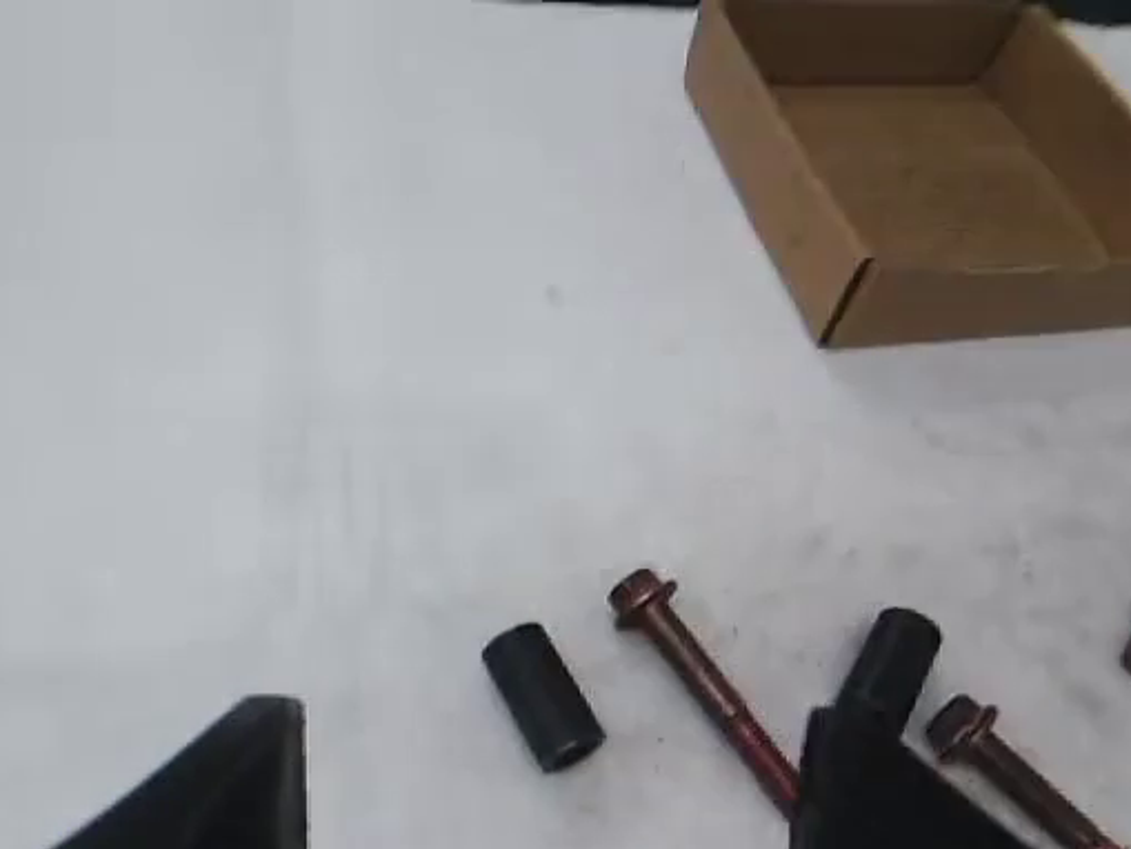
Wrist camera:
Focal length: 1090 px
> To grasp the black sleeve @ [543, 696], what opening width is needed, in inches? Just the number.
0.7
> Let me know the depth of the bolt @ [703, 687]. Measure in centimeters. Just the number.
28.2
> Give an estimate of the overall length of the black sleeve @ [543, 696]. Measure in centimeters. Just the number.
3.7
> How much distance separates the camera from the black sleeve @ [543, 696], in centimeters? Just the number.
26.7
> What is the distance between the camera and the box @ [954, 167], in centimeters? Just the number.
45.5
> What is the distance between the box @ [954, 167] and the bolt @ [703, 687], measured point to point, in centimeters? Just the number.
28.3
